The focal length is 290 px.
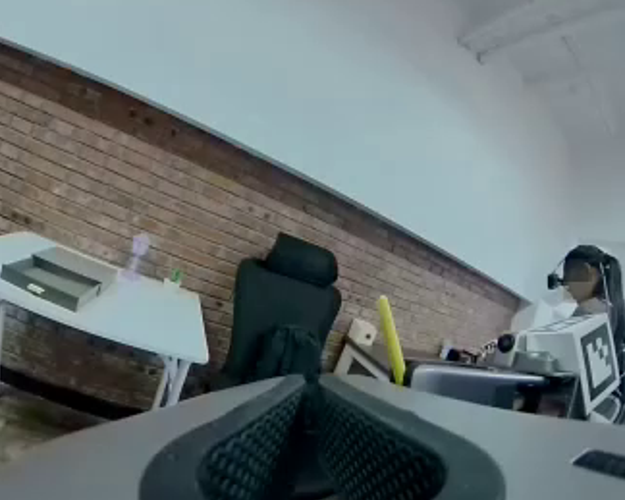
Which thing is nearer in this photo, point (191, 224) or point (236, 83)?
point (236, 83)

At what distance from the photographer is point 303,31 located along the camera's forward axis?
113.3cm

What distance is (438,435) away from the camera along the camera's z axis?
6.4 cm

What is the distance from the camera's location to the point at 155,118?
1064 mm

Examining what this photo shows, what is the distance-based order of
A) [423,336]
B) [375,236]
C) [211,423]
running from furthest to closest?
[423,336] > [375,236] > [211,423]

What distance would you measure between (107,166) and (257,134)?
0.643 meters

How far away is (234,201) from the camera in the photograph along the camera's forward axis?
1263 mm

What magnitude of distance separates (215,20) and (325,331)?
4.700 ft

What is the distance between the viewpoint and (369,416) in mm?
79

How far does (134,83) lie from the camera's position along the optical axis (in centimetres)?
89.4

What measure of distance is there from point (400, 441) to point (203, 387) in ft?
4.911

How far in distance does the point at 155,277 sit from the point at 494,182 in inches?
84.49

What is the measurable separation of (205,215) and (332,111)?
74.8cm

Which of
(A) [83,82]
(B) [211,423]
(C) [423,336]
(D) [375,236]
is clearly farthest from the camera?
(C) [423,336]

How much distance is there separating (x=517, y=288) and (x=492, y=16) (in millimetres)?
2107

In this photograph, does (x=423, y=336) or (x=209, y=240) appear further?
(x=423, y=336)

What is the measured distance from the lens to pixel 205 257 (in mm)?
1244

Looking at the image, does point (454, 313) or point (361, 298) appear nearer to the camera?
point (361, 298)

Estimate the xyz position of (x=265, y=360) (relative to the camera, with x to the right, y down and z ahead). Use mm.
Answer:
(-176, 415, 1053)

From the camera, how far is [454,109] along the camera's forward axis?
1580mm

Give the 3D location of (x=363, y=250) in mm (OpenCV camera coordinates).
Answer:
(282, 1, 1592)

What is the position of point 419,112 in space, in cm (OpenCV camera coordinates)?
(60.0, -75.8, 147.1)

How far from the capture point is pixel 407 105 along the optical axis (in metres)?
1.432
